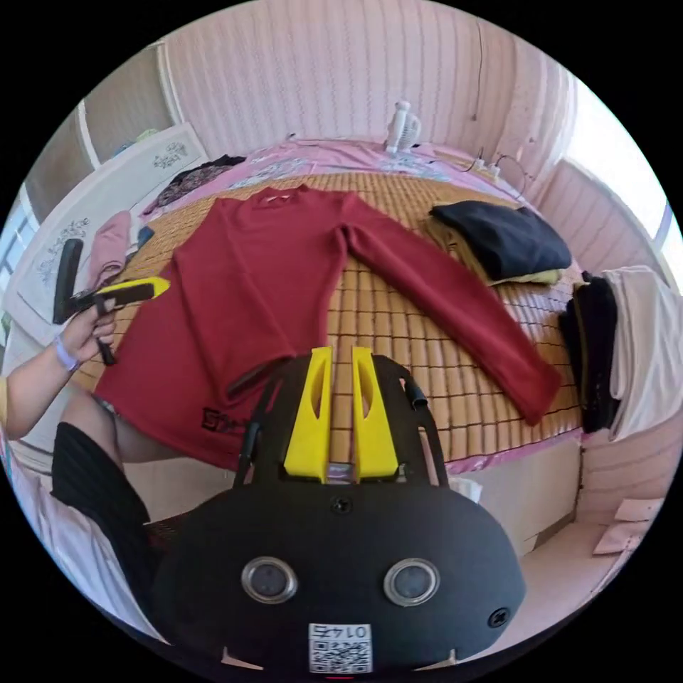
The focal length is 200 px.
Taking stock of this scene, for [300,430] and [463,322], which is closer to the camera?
[300,430]

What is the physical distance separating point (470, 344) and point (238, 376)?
0.973 ft

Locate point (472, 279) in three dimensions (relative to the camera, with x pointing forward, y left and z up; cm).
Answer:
(26.2, -20.5, 10.5)

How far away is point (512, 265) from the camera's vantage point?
226mm

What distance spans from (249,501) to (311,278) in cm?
28.1

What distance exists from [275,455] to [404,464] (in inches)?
1.73

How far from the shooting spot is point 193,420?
0.200m

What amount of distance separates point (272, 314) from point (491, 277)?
340 mm

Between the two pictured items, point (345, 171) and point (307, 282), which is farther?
point (345, 171)

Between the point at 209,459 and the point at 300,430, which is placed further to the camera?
the point at 209,459

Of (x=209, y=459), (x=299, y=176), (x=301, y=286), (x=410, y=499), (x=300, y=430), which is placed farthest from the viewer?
(x=299, y=176)

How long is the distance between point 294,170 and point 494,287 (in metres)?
0.783

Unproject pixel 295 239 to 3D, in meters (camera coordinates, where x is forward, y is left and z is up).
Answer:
(0.333, 0.086, 0.199)

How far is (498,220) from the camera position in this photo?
261mm

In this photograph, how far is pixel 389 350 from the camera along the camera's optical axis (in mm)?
238

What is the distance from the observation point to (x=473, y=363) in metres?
0.225

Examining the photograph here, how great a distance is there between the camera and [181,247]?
348 millimetres

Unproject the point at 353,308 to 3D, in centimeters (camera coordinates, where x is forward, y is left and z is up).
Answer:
(26.6, -1.5, 5.2)

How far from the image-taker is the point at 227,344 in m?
0.243

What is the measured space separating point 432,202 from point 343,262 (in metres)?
0.369

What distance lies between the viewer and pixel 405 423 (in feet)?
0.236

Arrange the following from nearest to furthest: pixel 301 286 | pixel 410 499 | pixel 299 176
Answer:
pixel 410 499 → pixel 301 286 → pixel 299 176

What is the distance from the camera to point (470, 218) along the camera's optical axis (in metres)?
0.269
